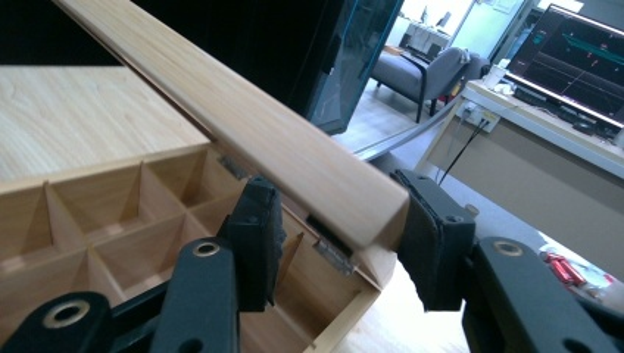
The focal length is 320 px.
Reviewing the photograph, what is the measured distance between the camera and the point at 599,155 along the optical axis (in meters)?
1.165

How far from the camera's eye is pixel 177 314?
0.168 feet

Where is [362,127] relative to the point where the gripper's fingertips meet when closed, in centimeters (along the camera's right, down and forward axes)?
(41.4, -41.0, 252.3)

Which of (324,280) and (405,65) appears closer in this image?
(324,280)

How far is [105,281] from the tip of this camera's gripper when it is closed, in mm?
170

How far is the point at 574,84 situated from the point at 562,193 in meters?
0.545

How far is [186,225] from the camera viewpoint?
0.836 feet

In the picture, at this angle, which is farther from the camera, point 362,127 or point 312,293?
point 362,127

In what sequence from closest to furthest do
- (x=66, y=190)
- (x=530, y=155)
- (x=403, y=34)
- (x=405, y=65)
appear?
(x=66, y=190) → (x=530, y=155) → (x=405, y=65) → (x=403, y=34)

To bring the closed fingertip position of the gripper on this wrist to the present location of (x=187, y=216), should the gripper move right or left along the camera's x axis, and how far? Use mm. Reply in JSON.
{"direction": "left", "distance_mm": 107}

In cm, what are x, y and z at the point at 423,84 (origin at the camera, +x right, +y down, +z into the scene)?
(106.2, -87.2, 303.4)

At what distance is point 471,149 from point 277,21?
1.071 meters

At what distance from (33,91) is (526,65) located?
1848mm

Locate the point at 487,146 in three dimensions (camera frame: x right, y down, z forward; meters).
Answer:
(0.784, -0.133, 1.415)

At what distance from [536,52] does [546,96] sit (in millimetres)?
214

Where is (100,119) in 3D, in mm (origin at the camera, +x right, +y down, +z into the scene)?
(-292, -78, 441)

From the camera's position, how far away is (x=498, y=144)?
1389mm

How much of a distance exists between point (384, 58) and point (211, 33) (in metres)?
2.214

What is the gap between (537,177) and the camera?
1.334 metres

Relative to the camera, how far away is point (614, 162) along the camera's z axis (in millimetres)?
1144

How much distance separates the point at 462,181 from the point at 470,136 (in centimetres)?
22.3

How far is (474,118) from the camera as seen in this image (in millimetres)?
1412

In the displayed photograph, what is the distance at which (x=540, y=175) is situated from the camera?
1.326 meters

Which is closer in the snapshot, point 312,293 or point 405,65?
point 312,293

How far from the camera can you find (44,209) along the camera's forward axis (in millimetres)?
238

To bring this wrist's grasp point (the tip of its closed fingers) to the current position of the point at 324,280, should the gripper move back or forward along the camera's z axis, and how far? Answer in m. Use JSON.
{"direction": "forward", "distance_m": 0.165}

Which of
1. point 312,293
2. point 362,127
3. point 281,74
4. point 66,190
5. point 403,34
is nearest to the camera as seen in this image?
point 66,190
